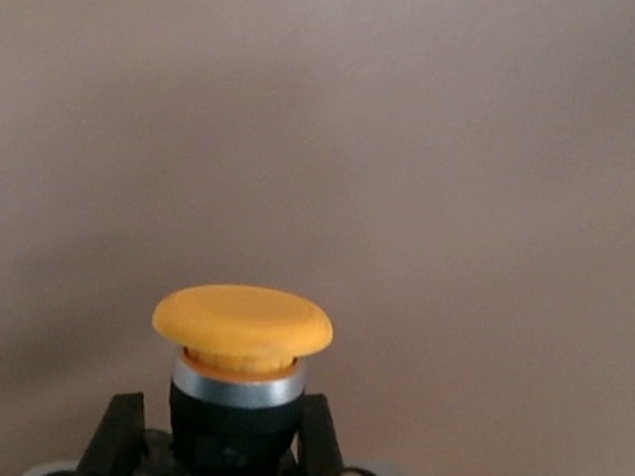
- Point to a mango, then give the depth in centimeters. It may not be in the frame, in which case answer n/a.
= n/a
- Let me know whether the spot at pixel (417, 375) is farther from the camera than 30 centimetres. Reply YES or NO.
= YES
